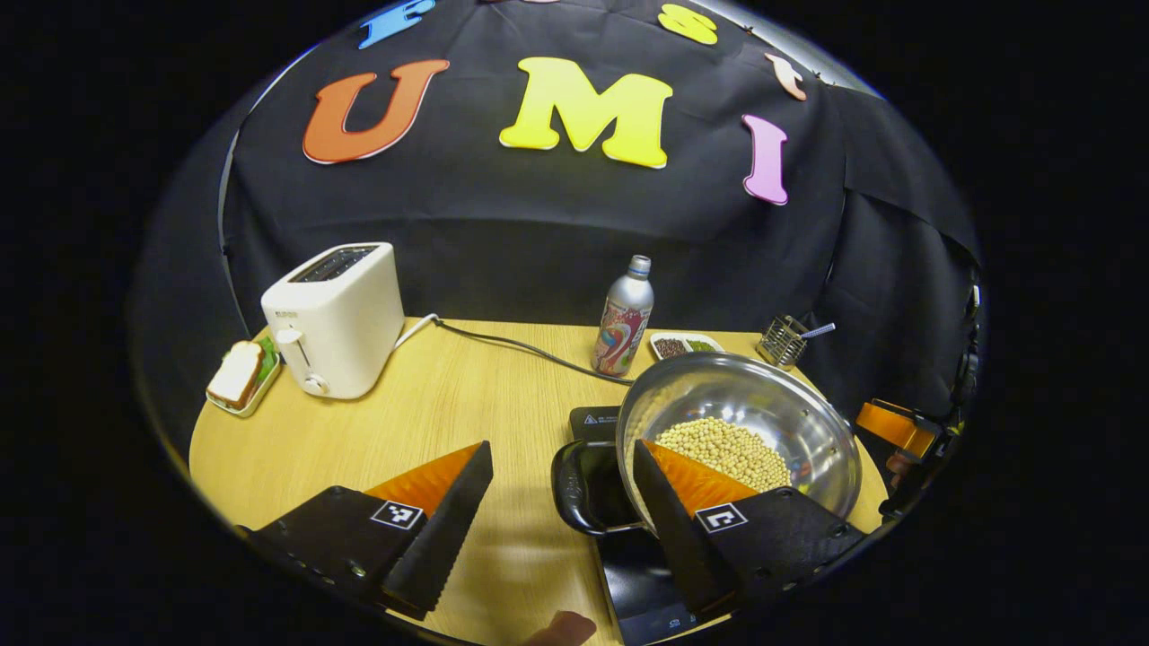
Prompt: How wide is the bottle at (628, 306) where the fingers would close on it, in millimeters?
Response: Roughly 52 millimeters.

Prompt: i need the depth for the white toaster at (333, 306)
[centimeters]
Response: That's 17.9 centimeters.

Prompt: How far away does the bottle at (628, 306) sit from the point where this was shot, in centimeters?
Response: Somewhere near 30.4 centimeters.

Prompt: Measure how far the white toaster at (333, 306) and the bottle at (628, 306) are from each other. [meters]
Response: 0.289 meters

